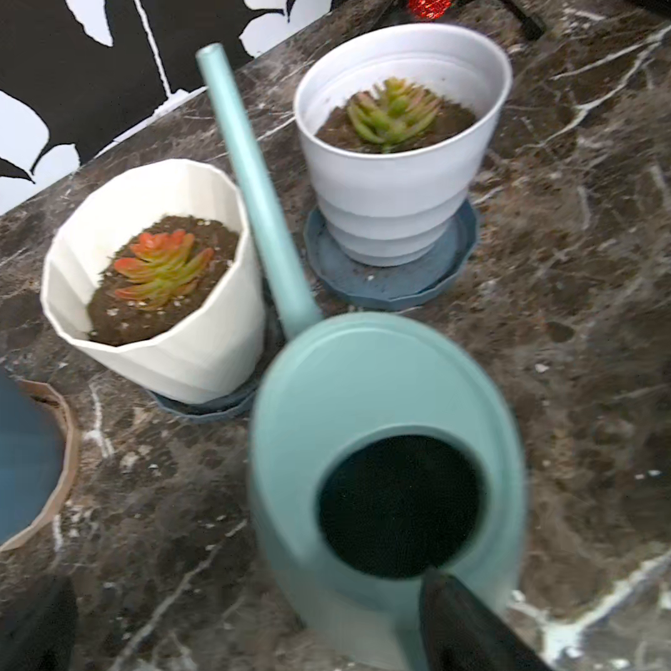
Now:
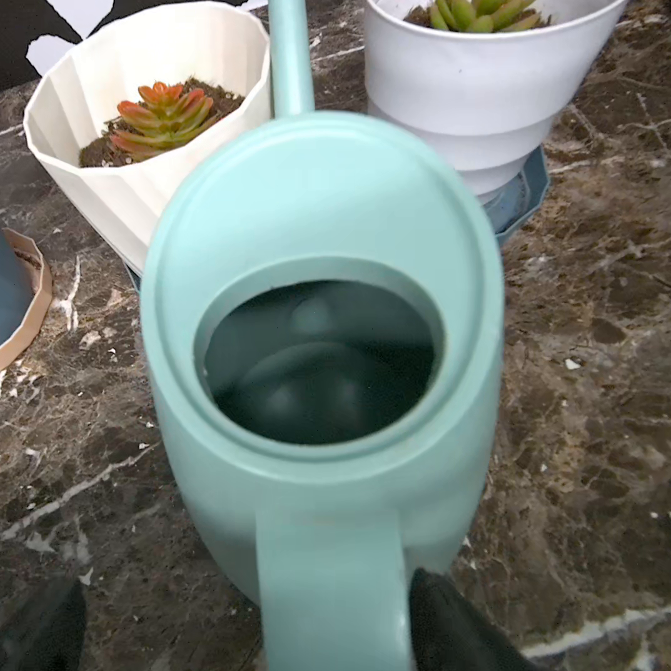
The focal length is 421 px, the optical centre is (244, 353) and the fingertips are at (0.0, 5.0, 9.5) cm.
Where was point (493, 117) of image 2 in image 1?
[427, 198]
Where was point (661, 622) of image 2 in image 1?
[670, 563]
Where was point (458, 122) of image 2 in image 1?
[399, 207]
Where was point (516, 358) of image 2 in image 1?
[497, 374]
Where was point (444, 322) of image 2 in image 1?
[480, 460]
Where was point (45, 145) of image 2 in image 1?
[66, 322]
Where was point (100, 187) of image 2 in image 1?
[136, 356]
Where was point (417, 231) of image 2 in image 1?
[438, 392]
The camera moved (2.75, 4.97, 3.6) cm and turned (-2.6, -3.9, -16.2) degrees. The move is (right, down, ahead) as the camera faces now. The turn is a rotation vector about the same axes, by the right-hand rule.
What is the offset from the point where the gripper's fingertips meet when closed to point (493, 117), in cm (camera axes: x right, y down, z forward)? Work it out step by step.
In image 1: (427, 198)
Lens distortion: small
Without the rotation = (427, 198) rotated by (2.6, 3.9, 16.2) degrees = (506, 235)
Parallax in y = 235 - 117 = 118 px
Pixels from centre = 235 - 353 = -118 px
Depth = (focal length · move down - pixels from centre · move ahead) / parallax = (421 · 4.97 - (-118) · 3.6) / 118 = (2092.37 - (-424.8)) / 118 = 2517.17 / 118 = 21.3 cm
Right of the camera ≈ 12.6 cm
Down from the camera ≈ -11.2 cm
Offset = (right, down, depth) - fingertips = (12.6, -11.2, 21.3) - (0.0, 5.0, 9.5) = (12.6, -16.2, 11.8) cm
Is that point where the fingertips would close? no
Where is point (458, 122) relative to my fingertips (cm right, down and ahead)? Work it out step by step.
In image 1: (399, 207)
Lens distortion: small
Without the rotation = (399, 207) rotated by (2.6, 3.9, 16.2) degrees = (474, 236)
Parallax in y = 236 - 122 = 114 px
Pixels from centre = 236 - 353 = -117 px
Depth = (focal length · move down - pixels from centre · move ahead) / parallax = (421 · 4.97 - (-117) · 3.6) / 114 = (2092.37 - (-421.2)) / 114 = 2513.57 / 114 = 22.0 cm
Right of the camera ≈ 11.2 cm
Down from the camera ≈ -11.3 cm
Offset = (right, down, depth) - fingertips = (11.2, -11.3, 22.0) - (0.0, 5.0, 9.5) = (11.2, -16.3, 12.5) cm
Is that point where the fingertips would close? no
